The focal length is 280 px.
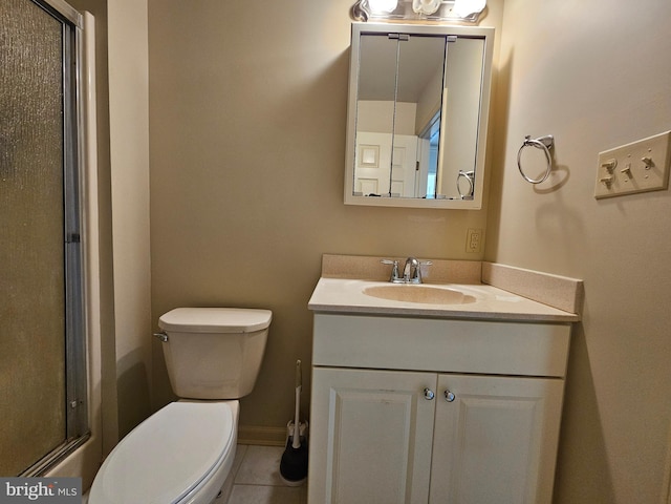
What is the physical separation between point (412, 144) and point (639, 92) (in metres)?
0.67

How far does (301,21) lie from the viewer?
3.85 ft

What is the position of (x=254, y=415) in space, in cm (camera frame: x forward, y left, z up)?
(130, 38, -77)

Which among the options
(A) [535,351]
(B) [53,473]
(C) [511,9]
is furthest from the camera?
(C) [511,9]

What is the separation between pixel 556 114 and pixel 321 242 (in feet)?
3.05

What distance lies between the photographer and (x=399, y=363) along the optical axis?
31.7 inches

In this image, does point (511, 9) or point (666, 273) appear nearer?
point (666, 273)

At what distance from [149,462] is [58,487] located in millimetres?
437

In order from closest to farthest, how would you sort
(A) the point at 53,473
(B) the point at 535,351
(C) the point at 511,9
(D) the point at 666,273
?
(D) the point at 666,273 < (B) the point at 535,351 < (A) the point at 53,473 < (C) the point at 511,9

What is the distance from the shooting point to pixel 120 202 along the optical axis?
106 centimetres

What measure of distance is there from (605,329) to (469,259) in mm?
592

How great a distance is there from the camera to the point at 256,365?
43.3 inches

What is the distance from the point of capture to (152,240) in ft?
4.10

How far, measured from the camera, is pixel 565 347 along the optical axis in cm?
78

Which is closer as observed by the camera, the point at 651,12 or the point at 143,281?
the point at 651,12

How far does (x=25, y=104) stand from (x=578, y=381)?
6.14 feet

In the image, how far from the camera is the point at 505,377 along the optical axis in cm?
79

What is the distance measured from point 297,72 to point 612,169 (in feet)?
3.76

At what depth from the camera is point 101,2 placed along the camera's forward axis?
0.97 m

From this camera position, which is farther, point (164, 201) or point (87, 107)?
point (164, 201)

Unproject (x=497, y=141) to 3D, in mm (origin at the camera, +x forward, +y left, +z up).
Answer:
(1189, -698, 477)

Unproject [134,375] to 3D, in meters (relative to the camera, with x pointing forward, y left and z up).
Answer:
(1.18, 0.86, -0.53)

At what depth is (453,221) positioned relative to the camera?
1248mm
